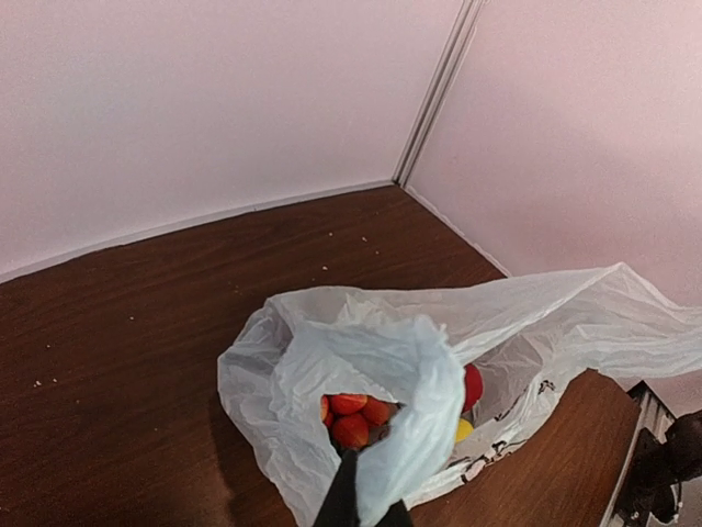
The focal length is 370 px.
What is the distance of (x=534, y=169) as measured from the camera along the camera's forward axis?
63.1 centimetres

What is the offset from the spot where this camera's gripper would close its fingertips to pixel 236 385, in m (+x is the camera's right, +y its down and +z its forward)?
(-0.112, 0.046, 0.215)

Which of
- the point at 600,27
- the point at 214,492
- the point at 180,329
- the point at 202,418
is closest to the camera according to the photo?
the point at 214,492

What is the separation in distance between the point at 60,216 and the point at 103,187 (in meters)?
0.07

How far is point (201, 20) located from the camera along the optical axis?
0.35 meters

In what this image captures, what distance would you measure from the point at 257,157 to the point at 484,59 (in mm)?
488

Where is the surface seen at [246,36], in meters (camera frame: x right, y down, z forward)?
(-0.152, -0.315, 0.405)

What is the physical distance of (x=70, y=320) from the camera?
0.34 m

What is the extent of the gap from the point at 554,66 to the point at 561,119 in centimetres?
10.1

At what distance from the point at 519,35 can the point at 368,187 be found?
1.470ft

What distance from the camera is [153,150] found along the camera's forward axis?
427 millimetres

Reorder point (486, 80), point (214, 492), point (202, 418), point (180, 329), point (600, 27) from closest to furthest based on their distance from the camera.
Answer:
point (214, 492)
point (202, 418)
point (180, 329)
point (600, 27)
point (486, 80)

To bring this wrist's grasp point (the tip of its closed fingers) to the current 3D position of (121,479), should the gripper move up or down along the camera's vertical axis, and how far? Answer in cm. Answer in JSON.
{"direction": "down", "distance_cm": 13.4}

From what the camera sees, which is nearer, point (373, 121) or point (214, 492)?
point (214, 492)

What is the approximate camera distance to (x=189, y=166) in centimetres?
48.4

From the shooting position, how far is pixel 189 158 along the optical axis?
475 millimetres

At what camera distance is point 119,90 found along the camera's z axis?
34.0 centimetres

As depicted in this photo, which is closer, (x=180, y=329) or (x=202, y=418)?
(x=202, y=418)

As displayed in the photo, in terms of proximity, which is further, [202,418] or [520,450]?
[520,450]

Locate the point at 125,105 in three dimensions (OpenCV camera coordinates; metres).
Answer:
(-0.290, -0.208, 0.359)

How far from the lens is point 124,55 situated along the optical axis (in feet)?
1.04

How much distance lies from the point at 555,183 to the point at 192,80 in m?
0.62

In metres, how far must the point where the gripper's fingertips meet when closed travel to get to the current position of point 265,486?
0.27

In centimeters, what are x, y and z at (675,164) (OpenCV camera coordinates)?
(51.5, -18.1, 43.4)

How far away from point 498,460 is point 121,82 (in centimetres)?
64.1

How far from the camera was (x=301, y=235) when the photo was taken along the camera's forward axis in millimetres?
585

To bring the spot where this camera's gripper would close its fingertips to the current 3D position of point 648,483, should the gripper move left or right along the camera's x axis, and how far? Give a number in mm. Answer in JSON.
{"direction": "right", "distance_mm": 427}
